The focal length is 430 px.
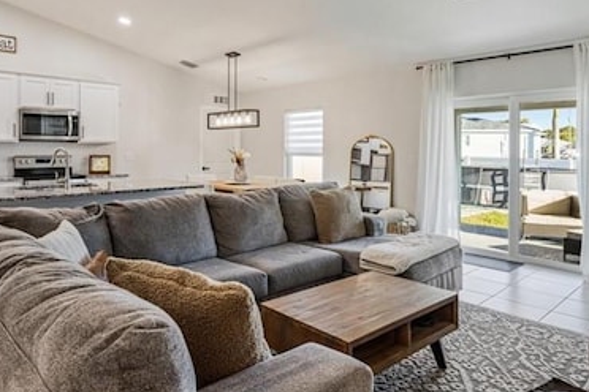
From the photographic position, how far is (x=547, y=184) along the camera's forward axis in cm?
499

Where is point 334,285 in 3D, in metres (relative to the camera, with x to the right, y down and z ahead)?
(0.24, 0.55, 2.84)

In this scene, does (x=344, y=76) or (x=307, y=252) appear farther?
(x=344, y=76)

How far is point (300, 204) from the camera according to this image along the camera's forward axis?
4.01 meters

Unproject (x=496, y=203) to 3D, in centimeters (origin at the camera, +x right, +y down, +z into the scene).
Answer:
(239, 6, 539)

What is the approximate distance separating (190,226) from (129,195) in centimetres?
99

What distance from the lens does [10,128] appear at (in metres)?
5.29

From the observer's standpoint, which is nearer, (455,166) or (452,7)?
(452,7)

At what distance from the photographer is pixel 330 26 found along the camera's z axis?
189 inches

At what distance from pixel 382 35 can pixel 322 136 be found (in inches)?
89.3

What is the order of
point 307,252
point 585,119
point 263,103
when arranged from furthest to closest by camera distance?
point 263,103
point 585,119
point 307,252

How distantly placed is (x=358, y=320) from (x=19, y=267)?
1.59 meters

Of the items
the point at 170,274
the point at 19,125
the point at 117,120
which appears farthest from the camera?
the point at 117,120

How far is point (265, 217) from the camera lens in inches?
146

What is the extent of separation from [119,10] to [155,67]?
5.87 ft

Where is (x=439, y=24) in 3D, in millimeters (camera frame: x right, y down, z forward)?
(1484, -1789, 4442)

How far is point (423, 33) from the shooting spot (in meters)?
4.71

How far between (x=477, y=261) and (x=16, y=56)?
6296 millimetres

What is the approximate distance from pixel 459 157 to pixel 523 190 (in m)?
0.79

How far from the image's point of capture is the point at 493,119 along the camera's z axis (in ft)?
17.3

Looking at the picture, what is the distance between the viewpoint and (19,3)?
5.19 meters

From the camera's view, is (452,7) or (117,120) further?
(117,120)

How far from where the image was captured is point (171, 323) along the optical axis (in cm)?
94
